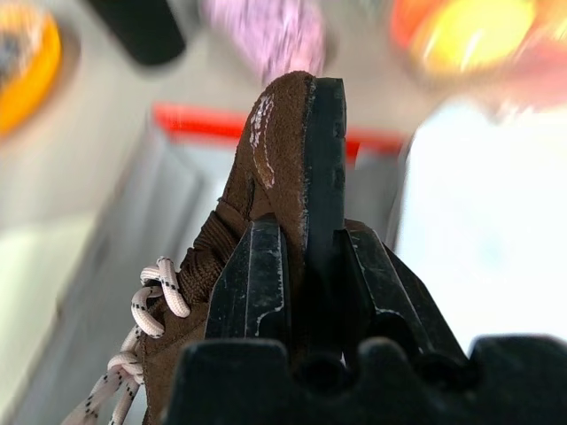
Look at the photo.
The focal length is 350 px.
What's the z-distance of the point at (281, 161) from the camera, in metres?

0.097 meters.

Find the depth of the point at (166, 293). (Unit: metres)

0.115 meters.

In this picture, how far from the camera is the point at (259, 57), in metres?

0.268 meters.

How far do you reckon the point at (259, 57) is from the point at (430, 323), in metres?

0.253 meters.

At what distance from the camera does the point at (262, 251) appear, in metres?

0.076 meters.

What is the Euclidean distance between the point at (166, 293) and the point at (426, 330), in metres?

0.084 meters.

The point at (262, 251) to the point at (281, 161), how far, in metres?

0.031 meters.

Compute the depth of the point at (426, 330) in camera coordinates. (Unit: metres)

0.060 meters.

